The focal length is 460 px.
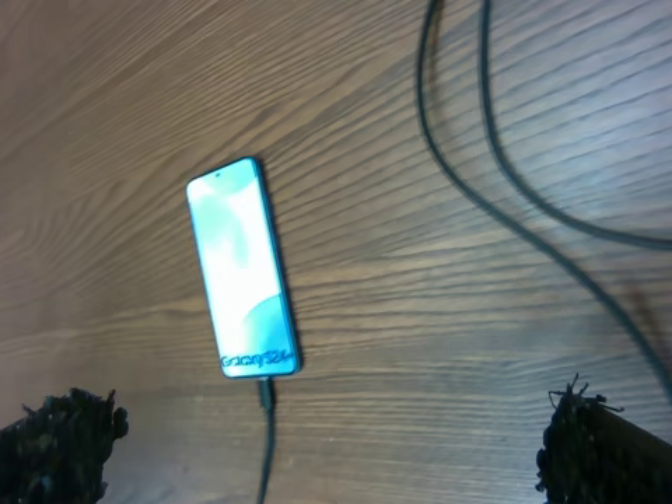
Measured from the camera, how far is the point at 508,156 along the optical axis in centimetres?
24.3

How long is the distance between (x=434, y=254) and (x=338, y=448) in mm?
153

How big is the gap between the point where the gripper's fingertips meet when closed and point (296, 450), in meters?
0.263

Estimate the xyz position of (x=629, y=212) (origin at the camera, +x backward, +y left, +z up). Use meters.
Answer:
(-0.218, -0.141, 0.019)

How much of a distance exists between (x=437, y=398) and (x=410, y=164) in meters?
0.142

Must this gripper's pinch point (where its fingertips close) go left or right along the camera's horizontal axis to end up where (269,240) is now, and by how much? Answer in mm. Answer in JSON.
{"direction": "left", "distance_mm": 46}

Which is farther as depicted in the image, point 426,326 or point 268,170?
point 268,170

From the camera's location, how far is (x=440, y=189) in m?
0.264

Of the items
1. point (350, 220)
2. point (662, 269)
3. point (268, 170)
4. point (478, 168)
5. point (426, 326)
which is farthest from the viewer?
point (268, 170)

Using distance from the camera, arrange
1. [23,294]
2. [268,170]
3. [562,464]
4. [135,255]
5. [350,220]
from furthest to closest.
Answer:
[23,294]
[135,255]
[268,170]
[350,220]
[562,464]

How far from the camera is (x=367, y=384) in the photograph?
0.977 ft

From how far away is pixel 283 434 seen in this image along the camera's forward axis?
33.7 centimetres

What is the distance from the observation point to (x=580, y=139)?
226 mm

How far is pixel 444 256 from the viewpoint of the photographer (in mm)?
266

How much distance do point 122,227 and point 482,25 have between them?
1.113ft

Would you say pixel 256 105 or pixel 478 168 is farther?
pixel 256 105

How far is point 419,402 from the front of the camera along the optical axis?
0.281 m

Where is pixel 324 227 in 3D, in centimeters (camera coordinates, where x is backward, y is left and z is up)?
(-30.6, 0.8, 1.6)

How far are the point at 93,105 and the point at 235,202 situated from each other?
210mm

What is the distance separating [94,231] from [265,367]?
23.8cm

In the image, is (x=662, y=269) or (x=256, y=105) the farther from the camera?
(x=256, y=105)

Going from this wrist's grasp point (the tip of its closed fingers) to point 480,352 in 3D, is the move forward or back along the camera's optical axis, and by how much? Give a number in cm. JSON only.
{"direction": "forward", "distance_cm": 16.4}

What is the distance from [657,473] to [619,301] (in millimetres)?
182

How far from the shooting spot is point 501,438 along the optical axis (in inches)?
10.12

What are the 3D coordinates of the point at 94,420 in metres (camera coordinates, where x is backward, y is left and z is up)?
(-0.088, 0.047, -0.033)

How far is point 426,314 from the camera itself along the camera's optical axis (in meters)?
0.274

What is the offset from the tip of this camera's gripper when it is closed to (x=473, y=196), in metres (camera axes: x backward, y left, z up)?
(-0.160, -0.078, 0.065)
